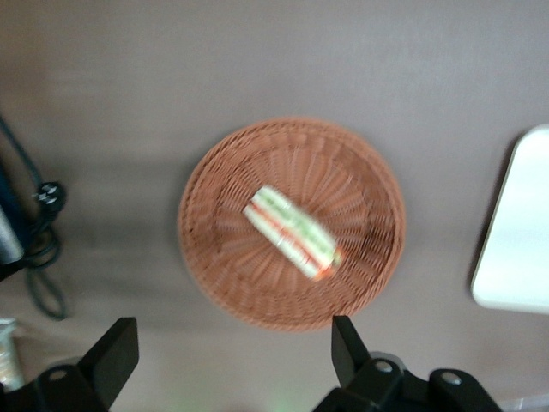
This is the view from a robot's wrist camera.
| the tray located at (519,232) depth (from camera) (centimetres) | 47.7 |
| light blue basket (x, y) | Not in the image. |
| sandwich pixel | (292,232) |
